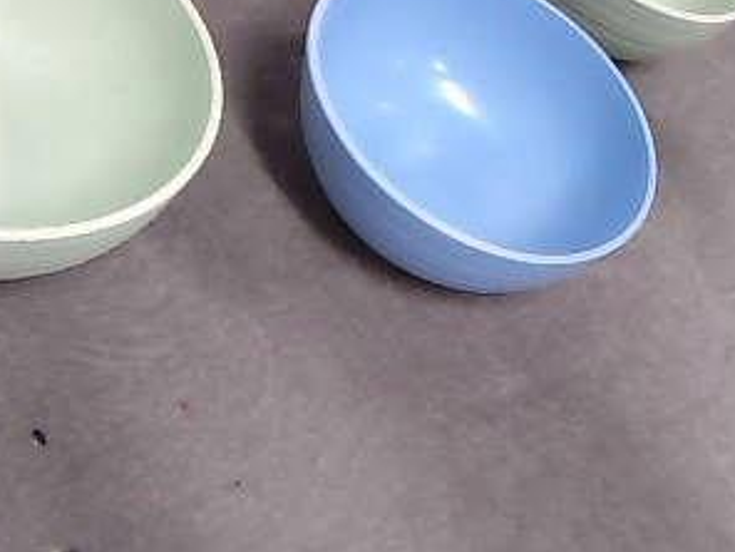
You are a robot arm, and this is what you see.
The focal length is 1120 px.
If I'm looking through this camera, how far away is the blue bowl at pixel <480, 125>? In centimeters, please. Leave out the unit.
46.8

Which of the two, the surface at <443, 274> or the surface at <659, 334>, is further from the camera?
surface at <659, 334>

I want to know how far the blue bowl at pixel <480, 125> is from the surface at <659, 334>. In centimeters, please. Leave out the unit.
11.3

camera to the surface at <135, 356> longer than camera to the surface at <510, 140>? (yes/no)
no

